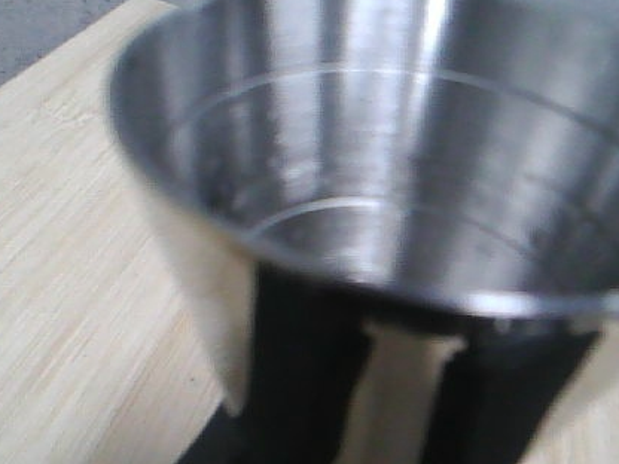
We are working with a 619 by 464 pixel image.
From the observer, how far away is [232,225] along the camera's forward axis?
10.0cm

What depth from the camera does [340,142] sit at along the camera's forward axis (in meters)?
0.103

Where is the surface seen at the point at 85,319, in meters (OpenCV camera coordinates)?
(-0.057, 0.022, 0.189)

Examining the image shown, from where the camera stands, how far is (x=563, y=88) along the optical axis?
8.9cm

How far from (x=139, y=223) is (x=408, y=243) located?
13.2 centimetres

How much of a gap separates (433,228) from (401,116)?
0.017m

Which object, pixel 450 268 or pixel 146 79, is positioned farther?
pixel 450 268

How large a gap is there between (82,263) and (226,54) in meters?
0.129

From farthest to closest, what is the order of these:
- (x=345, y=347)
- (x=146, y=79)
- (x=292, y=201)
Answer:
(x=292, y=201), (x=146, y=79), (x=345, y=347)

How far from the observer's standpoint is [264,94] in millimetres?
95

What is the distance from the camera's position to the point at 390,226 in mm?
108

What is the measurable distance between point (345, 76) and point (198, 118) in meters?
0.021

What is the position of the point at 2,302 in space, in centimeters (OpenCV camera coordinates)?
(-7.7, 1.8, 18.8)

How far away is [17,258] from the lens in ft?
0.660

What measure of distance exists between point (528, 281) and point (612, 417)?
0.117m

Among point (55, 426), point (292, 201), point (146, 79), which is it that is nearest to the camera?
point (146, 79)

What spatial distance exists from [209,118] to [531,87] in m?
0.040

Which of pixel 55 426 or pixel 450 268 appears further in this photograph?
pixel 55 426

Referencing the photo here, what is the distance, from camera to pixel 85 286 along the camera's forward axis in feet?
0.649

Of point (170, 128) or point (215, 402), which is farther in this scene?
point (215, 402)

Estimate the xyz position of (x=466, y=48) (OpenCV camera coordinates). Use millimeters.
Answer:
(20, -24, 93)

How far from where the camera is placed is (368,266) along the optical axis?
0.111m

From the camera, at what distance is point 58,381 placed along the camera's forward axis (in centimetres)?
17.3
